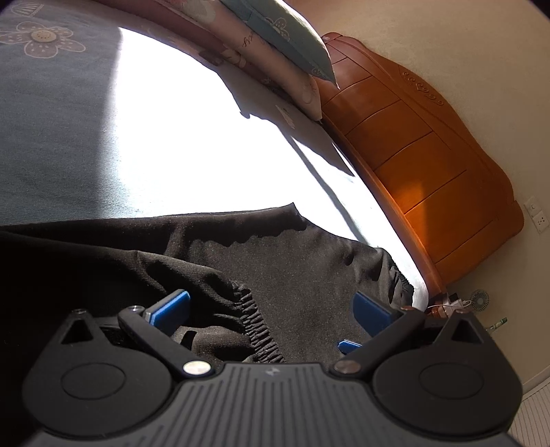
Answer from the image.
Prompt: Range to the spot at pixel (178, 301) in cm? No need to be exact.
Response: approximately 12 cm

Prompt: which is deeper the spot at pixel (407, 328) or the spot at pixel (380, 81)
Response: the spot at pixel (380, 81)

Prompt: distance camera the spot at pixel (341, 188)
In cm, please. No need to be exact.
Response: approximately 74 cm

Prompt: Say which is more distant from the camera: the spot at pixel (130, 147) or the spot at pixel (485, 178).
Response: the spot at pixel (485, 178)

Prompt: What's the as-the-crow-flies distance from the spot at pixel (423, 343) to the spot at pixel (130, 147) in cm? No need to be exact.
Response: approximately 28 cm

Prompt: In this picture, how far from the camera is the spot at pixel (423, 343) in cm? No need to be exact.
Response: approximately 8 cm

